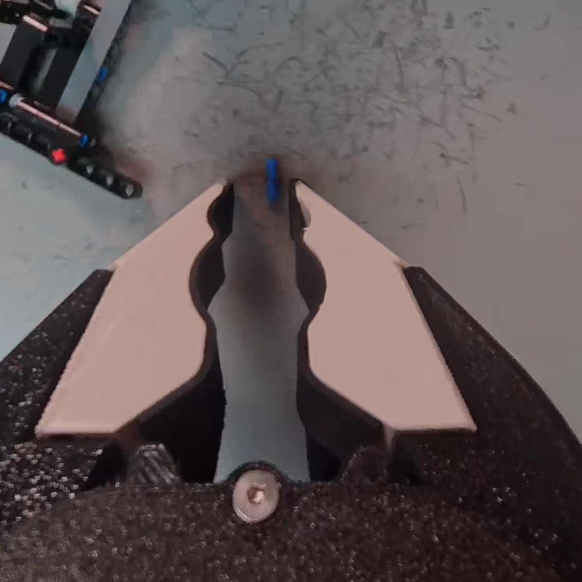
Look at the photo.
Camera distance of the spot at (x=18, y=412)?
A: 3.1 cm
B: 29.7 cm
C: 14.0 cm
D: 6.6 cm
D: 6.6 cm
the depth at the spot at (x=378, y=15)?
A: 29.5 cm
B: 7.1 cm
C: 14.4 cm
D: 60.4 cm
C: 14.4 cm
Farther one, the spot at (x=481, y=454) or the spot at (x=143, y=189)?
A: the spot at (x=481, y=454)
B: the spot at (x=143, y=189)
B: the spot at (x=143, y=189)
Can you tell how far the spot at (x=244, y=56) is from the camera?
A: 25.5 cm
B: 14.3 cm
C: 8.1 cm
B: 14.3 cm
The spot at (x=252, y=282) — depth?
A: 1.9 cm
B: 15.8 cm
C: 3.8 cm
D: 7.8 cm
B: 15.8 cm
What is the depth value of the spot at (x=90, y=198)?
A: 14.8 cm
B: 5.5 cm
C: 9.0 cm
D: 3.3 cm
A: 14.8 cm
